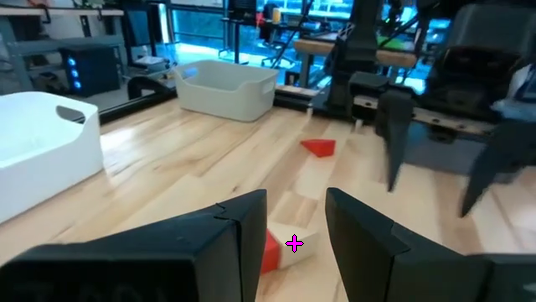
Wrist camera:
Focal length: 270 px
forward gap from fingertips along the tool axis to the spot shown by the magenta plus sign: 100 mm
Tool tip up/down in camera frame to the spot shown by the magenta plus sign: down
